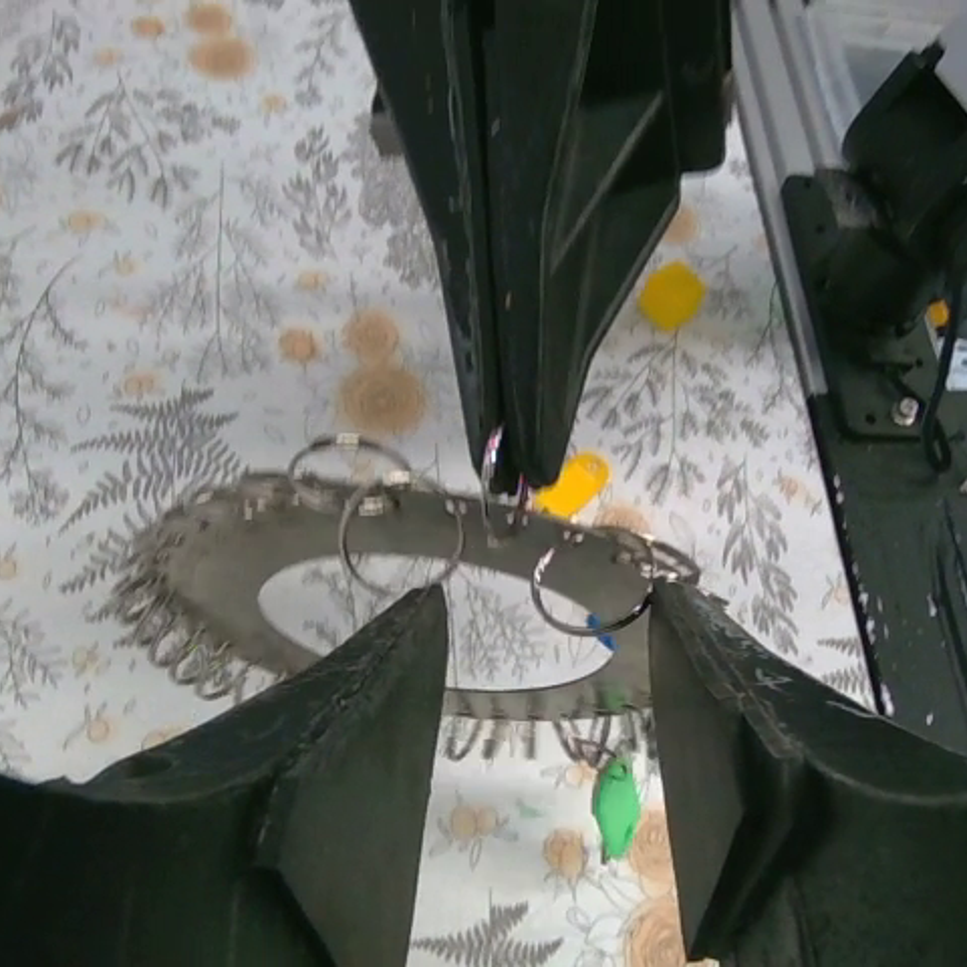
Since the cloth located at [69, 283] won't move, the orange-yellow key located at [585, 474] must go to the left in the image to meet it.
For the orange-yellow key located at [585, 474] versus the cloth located at [69, 283] in the camera frame, the vertical direction is down.
